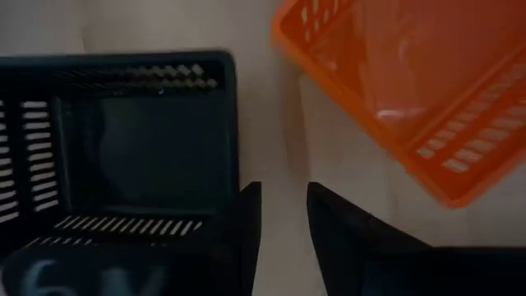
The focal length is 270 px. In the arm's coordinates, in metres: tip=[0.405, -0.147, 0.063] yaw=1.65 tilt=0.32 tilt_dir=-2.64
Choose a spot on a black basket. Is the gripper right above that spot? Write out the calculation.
Black basket: pixel (123, 140)
Where the gripper would land: (294, 173)
Error right in the picture ≈ -0.120 m
Error up in the picture ≈ 0.023 m
Picture right, in the arm's axes = (cos(yaw), sin(yaw)) = (cos(1.65), sin(1.65)) = (-0.079, 0.997)
Picture up, in the arm's axes = (-sin(yaw), cos(yaw)) = (-0.997, -0.079)
Move = error right × picture right + error up × picture up = -0.120 × (-0.079, 0.997) + 0.023 × (-0.997, -0.079) = (-0.013, -0.121) m
New position = tip + move = (0.405, -0.147) + (-0.013, -0.121) = (0.392, -0.268) m
Distance to move = √((-0.013)² + (-0.121)²) = 0.122 m
Lined up (within 0.02 m)? 0.122 ≥ 0.02, so no
